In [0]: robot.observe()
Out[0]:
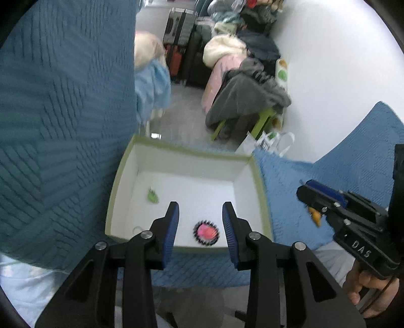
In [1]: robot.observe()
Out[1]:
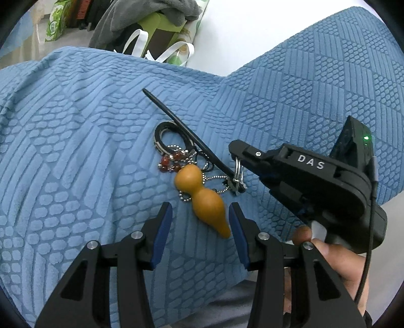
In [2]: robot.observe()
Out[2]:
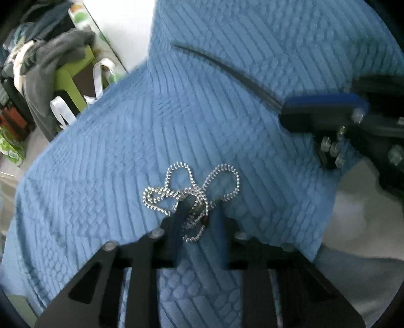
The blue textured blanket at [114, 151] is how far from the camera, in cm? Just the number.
15.9
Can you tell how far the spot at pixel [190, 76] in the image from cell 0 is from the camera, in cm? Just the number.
140.2
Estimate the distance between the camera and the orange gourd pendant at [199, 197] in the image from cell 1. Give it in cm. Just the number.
13.8
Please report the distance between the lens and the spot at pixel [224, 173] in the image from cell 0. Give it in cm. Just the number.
34.6
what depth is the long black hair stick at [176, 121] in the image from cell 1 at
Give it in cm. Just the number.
16.8
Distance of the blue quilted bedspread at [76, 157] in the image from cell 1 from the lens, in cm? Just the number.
9.9
